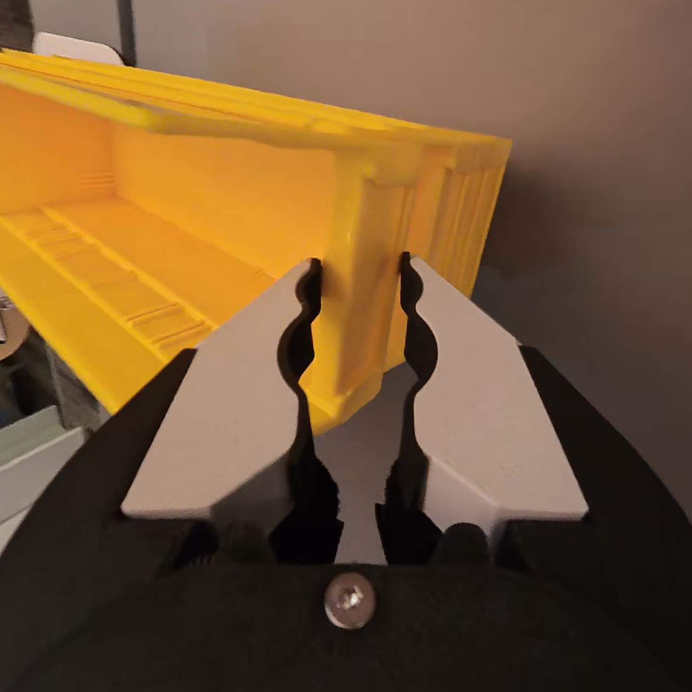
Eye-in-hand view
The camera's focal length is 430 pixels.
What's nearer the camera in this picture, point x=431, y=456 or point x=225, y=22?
point x=431, y=456
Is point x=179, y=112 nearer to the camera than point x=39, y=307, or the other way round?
point x=179, y=112
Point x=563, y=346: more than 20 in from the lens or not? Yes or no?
no
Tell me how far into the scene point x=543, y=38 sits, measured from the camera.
7.9 in
